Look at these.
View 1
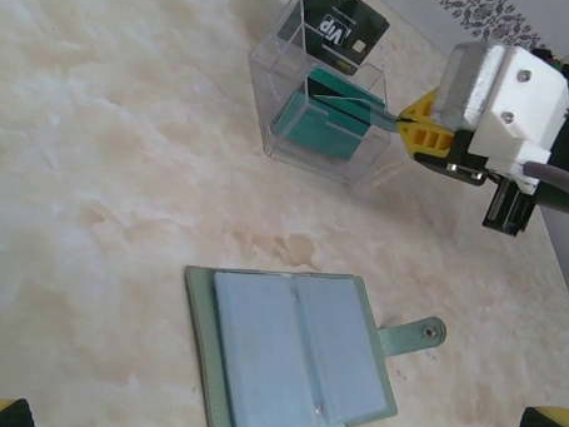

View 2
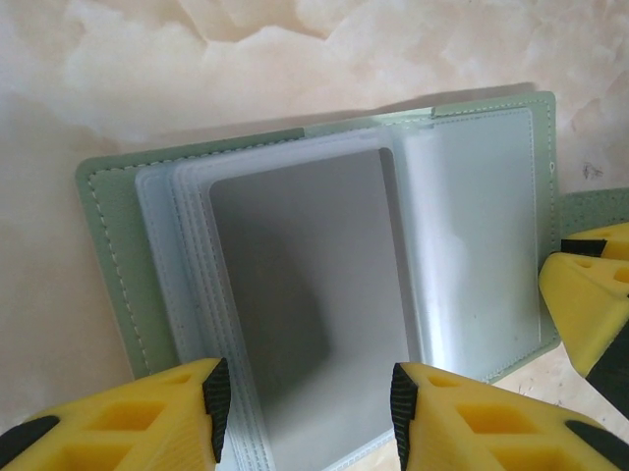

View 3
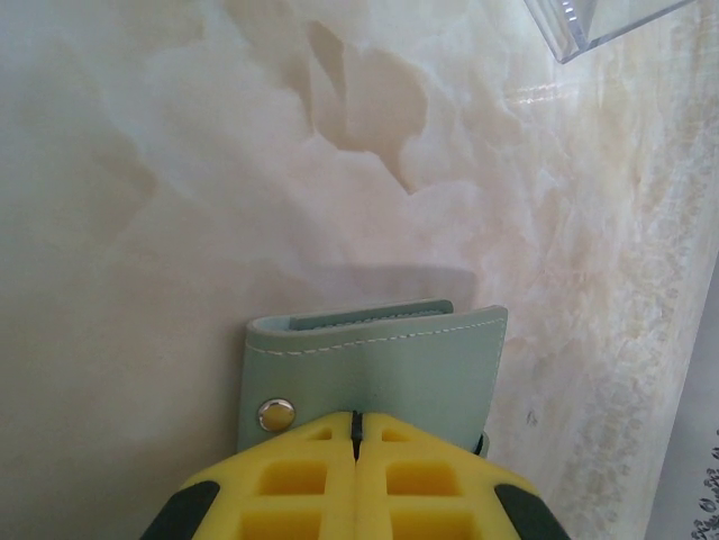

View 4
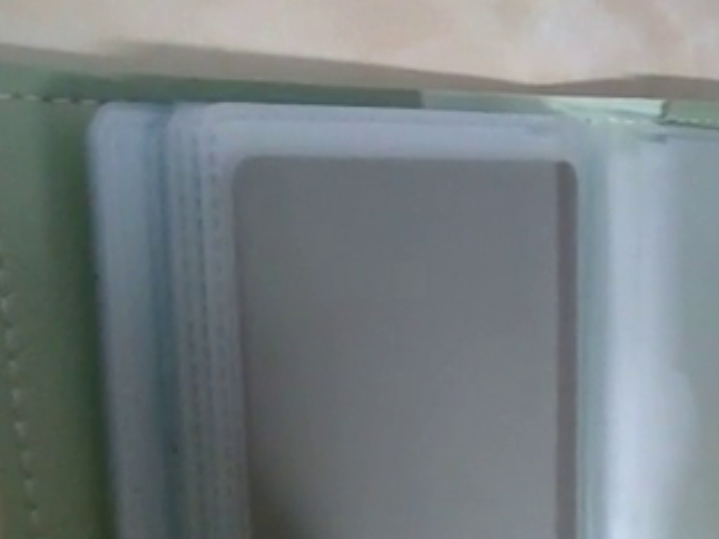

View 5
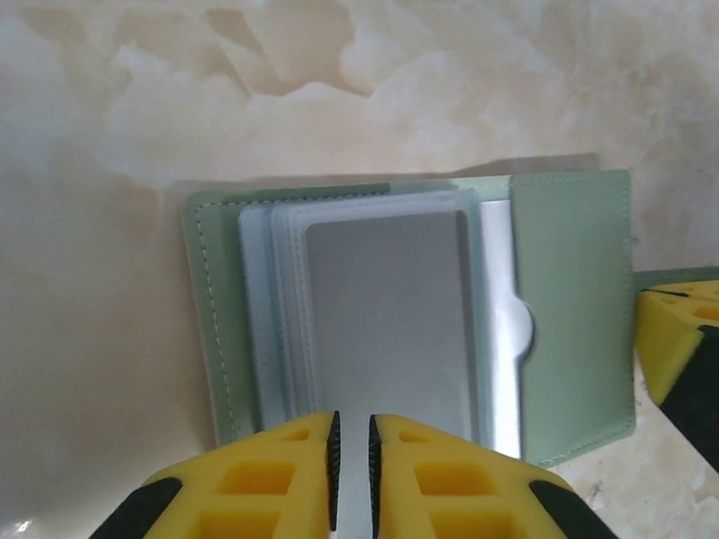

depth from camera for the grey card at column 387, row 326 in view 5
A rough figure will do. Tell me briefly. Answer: It's about 12 centimeters away.
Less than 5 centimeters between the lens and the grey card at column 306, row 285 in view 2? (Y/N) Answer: N
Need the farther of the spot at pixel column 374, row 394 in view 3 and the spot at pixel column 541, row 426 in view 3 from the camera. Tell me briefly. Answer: That's the spot at pixel column 541, row 426 in view 3.
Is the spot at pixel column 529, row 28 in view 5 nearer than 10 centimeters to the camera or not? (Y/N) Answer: N
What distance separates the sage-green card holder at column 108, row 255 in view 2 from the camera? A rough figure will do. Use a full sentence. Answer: The sage-green card holder at column 108, row 255 in view 2 sits about 9 centimeters away.
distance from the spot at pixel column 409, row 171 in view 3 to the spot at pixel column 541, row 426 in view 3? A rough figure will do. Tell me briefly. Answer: They're about 16 centimeters apart.
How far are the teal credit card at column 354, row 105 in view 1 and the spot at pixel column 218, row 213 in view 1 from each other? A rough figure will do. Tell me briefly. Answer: Roughly 14 centimeters in a straight line.
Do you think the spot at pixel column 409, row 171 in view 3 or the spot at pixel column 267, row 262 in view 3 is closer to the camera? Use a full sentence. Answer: The spot at pixel column 267, row 262 in view 3 is nearer.
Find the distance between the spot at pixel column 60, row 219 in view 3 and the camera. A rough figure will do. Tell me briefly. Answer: Roughly 6 centimeters.
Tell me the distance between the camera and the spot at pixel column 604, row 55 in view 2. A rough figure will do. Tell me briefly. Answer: Close to 16 centimeters.
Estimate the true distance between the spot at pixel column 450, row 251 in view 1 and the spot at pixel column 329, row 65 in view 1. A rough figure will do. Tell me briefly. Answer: Estimated: 23 centimeters.
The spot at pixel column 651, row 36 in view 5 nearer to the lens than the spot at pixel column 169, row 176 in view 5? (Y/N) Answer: N
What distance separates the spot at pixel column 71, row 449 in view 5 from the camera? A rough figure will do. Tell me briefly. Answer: About 10 centimeters.
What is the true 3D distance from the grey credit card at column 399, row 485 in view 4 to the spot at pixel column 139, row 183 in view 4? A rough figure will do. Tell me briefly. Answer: approx 5 centimeters
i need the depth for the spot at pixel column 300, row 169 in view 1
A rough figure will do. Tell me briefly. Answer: Close to 39 centimeters.
